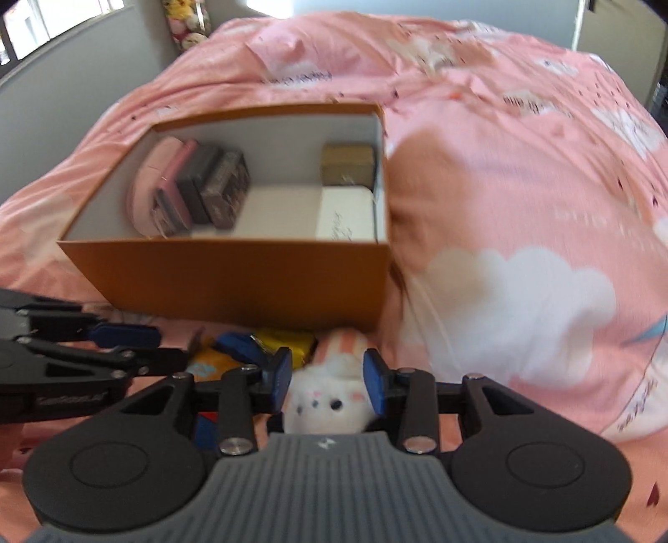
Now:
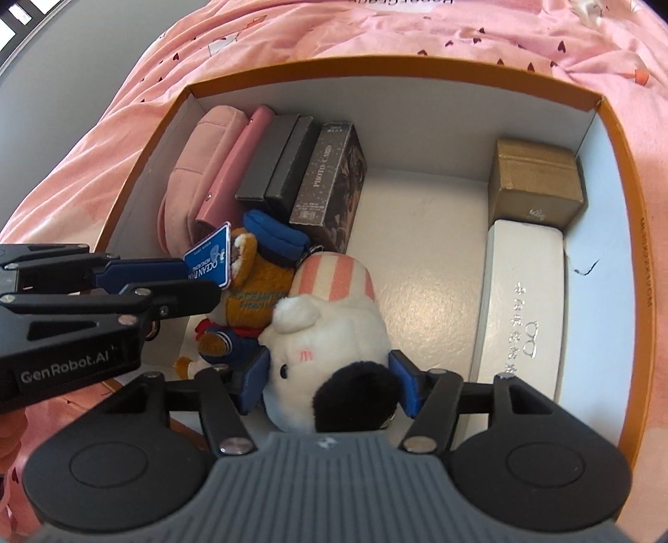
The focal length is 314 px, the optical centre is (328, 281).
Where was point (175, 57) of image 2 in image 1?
[132, 117]
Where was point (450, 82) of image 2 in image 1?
[292, 116]
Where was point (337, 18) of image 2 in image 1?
[246, 95]
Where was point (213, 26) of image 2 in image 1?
[159, 97]
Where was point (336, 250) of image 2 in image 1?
[228, 215]
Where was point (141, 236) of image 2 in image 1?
[113, 203]
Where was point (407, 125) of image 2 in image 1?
[272, 147]
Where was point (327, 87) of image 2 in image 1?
[229, 126]
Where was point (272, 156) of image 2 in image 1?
[196, 162]
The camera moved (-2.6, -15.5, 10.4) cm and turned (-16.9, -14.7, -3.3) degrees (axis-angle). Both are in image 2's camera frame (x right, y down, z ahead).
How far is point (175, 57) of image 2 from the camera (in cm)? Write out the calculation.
Match in image 1: (132, 117)
Lens distortion: too large to triangulate
Depth ≈ 34.1 cm
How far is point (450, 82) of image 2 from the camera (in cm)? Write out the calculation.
Match in image 1: (292, 116)
Lens distortion: too large to triangulate
Depth ≈ 14.7 cm
